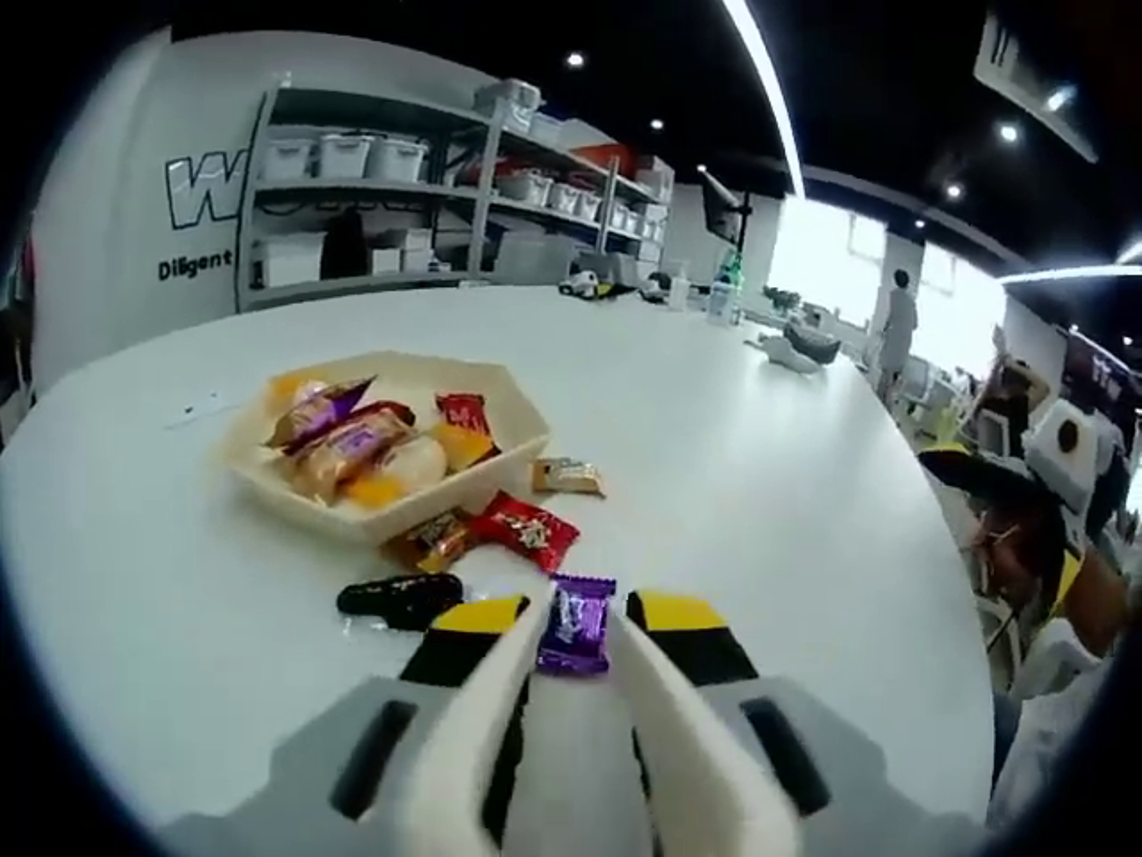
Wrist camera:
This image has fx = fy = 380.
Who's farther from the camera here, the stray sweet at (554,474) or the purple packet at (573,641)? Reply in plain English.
As for the stray sweet at (554,474) and the purple packet at (573,641), the farther away is the stray sweet.
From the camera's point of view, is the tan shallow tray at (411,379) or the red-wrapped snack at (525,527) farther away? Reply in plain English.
Of the red-wrapped snack at (525,527) and the tan shallow tray at (411,379), the one farther from the camera is the tan shallow tray.
